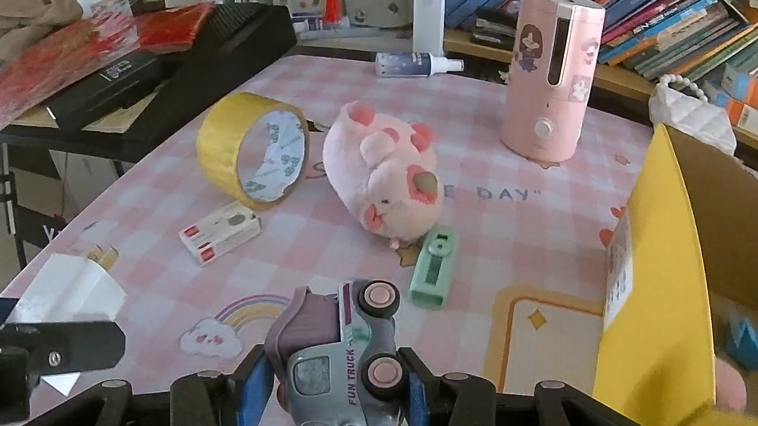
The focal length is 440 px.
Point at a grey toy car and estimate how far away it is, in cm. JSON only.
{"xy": [331, 346], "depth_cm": 12.4}
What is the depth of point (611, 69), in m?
0.518
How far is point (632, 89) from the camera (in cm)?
47.5
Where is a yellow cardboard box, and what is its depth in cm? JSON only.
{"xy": [705, 240], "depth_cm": 24.3}
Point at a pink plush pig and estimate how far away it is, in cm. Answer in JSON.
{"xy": [380, 161], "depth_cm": 29.2}
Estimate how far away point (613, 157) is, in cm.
40.8
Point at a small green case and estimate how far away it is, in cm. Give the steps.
Pixel: (432, 274)
Opposite edges: (416, 264), (452, 272)
Size in the image = sqrt((452 - 416)**2 + (272 - 264)**2) = 37 px
Actual size ~ 2.4 cm
Depth = focal length * actual size / size in the image = 440 * 2.4 / 37 = 28.5 cm
